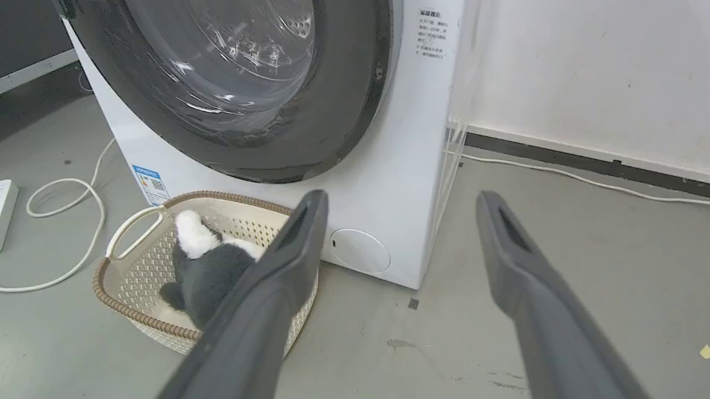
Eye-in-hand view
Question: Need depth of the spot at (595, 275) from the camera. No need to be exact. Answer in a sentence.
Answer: Along the camera's viewing axis, the spot at (595, 275) is 28 inches out.

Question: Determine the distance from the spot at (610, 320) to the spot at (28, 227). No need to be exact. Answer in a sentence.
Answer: The distance of the spot at (610, 320) from the spot at (28, 227) is about 47 inches.

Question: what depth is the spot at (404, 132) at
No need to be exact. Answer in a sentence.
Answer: The distance between the lens and the spot at (404, 132) is 18 inches.

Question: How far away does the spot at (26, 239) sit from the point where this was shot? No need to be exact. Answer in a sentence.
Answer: The spot at (26, 239) has a depth from the camera of 32 inches.

